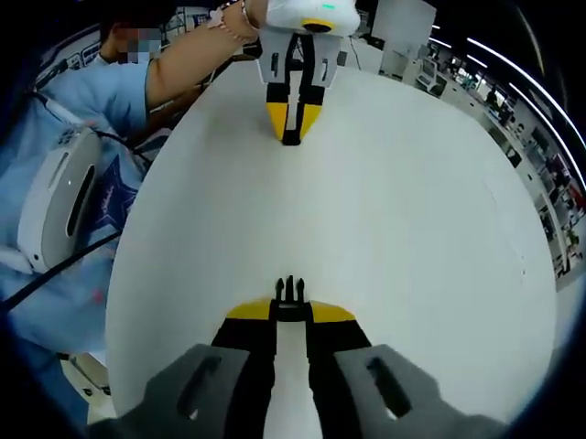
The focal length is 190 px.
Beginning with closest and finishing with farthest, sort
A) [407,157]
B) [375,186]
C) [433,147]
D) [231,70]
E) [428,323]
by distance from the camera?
[428,323]
[375,186]
[407,157]
[433,147]
[231,70]

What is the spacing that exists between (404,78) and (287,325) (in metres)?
3.994

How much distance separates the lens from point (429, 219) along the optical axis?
6.72 inches

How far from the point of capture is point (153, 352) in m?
0.089

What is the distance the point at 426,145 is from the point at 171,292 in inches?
15.17

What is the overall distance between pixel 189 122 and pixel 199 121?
18 millimetres

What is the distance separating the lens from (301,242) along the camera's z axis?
0.487 feet

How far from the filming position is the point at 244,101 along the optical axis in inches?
10.48

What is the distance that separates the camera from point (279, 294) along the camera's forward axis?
0.402 ft

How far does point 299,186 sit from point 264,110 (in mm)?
157

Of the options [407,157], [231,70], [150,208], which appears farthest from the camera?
[231,70]

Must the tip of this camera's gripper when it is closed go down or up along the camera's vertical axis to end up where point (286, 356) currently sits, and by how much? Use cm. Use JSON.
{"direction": "down", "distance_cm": 3.6}

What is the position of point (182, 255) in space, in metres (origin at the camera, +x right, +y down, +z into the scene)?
(-0.088, 0.030, 0.134)

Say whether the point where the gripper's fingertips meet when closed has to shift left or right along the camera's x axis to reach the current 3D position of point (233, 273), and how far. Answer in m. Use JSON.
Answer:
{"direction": "left", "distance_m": 0.054}

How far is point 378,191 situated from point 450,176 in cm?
16.5

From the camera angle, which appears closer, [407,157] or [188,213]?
[188,213]

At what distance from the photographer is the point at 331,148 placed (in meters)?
0.212

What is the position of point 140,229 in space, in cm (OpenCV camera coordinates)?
(-14.4, 1.0, 14.1)

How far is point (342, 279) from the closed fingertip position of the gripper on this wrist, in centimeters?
2.9

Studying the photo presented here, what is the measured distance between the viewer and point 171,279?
0.403 feet

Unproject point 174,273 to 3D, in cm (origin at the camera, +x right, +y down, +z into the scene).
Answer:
(-9.2, 4.3, 12.5)

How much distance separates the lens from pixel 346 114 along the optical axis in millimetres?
263

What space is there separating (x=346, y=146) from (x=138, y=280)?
258 millimetres

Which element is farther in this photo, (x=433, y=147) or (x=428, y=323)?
(x=433, y=147)

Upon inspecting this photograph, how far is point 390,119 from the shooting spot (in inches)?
10.99

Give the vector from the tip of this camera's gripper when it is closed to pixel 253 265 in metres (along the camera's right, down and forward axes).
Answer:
(-0.040, -0.021, 0.009)

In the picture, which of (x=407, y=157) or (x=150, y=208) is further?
(x=407, y=157)
